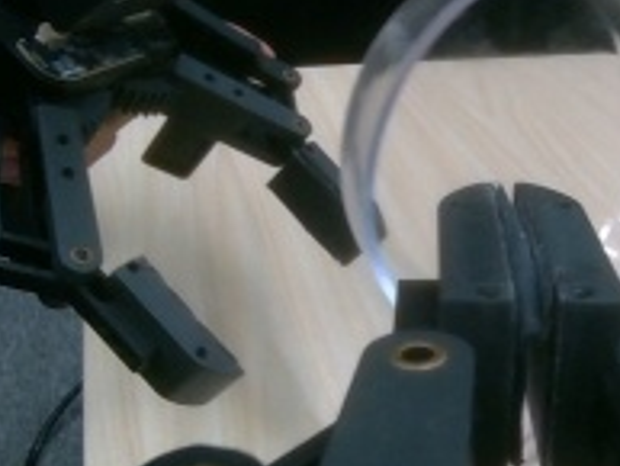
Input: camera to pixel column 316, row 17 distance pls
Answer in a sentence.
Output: Relative to the camera, pixel column 316, row 17 sits at a depth of 85.8 cm.
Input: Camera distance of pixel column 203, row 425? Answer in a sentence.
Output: The photo places pixel column 203, row 425 at a depth of 26.3 cm.
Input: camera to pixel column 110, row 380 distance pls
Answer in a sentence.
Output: Measured from the camera, pixel column 110, row 380 is 28.1 cm away.
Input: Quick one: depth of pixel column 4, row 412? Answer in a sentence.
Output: Pixel column 4, row 412 has a depth from the camera of 115.4 cm.
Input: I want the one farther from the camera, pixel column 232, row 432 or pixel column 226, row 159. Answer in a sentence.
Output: Out of pixel column 232, row 432 and pixel column 226, row 159, the one further from the camera is pixel column 226, row 159.
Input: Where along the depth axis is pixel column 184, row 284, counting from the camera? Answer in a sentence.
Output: From the lens, pixel column 184, row 284 is about 31.9 cm away.
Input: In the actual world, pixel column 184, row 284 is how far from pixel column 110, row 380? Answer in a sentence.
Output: Pixel column 184, row 284 and pixel column 110, row 380 sit about 5.4 cm from each other.
